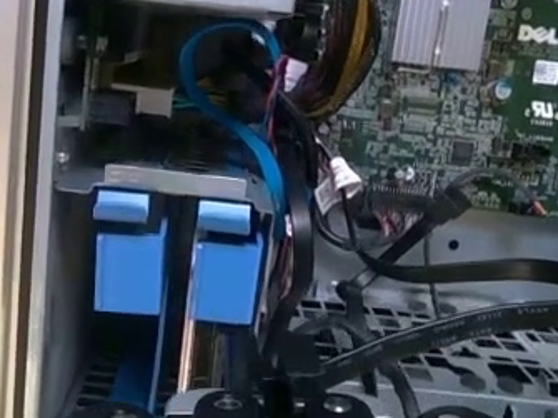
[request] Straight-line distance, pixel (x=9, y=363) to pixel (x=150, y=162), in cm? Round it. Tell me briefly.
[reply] About 23 centimeters.
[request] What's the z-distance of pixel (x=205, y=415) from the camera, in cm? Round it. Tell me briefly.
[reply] Roughly 12 centimeters from the viewpoint.
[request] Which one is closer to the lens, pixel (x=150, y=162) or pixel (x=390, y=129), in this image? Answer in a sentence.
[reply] The nearer one is pixel (x=150, y=162).
